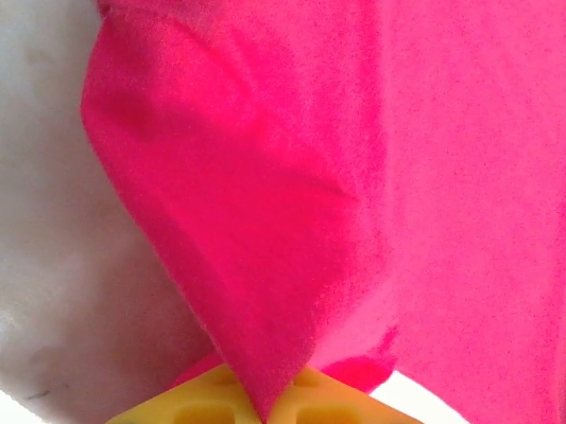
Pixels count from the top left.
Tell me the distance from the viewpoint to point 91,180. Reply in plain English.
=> 12.0 centimetres from the camera.
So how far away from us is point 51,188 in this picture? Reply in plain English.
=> About 11.3 centimetres from the camera.
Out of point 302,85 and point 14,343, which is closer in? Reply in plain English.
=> Point 14,343 is the nearer one.
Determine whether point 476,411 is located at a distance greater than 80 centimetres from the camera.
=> no
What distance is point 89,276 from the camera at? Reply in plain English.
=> I'd estimate 12.4 centimetres.
